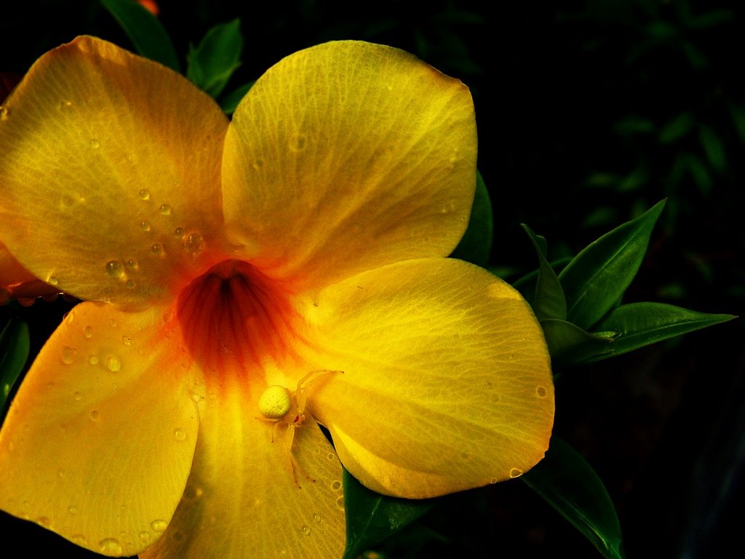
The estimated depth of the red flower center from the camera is 0.170m.
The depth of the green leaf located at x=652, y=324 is 0.159m.
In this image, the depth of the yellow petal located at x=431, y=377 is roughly 0.137m.
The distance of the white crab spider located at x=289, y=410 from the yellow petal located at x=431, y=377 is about 0.023m.
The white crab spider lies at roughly 0.145m from the camera.
